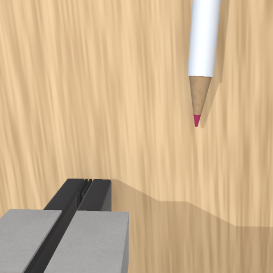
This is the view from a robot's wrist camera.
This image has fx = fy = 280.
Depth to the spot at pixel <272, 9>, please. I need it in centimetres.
12.9
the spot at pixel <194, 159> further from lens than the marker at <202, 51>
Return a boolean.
true
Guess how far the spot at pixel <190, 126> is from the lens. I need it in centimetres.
14.0
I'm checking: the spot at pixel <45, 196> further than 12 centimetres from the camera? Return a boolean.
true
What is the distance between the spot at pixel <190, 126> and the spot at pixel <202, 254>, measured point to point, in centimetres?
7.1
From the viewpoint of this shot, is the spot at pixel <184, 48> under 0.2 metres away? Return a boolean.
true
